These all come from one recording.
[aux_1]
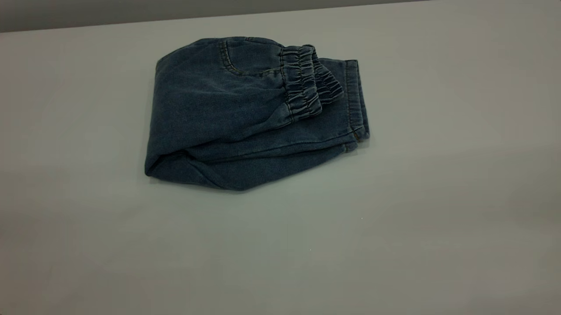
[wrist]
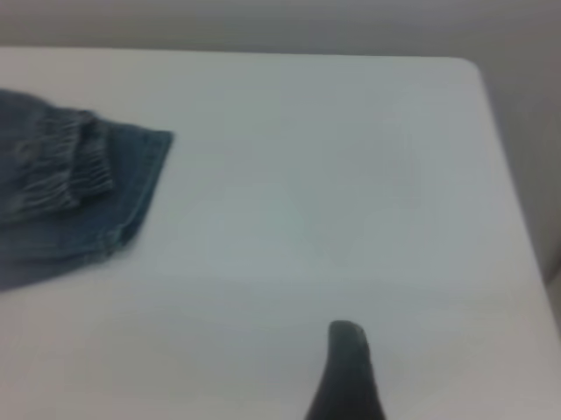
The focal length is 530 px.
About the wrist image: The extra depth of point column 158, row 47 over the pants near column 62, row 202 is 31.4 centimeters.
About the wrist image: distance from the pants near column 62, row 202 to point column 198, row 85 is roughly 26.8 centimeters
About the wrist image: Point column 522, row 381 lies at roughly 45.0 centimeters from the camera.
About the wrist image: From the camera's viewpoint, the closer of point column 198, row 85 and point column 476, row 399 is point column 476, row 399.
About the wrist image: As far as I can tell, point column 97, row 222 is 52.0 centimeters from the camera.
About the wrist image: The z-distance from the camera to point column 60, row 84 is 70.3 centimeters.
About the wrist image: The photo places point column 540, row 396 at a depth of 44.2 centimeters.
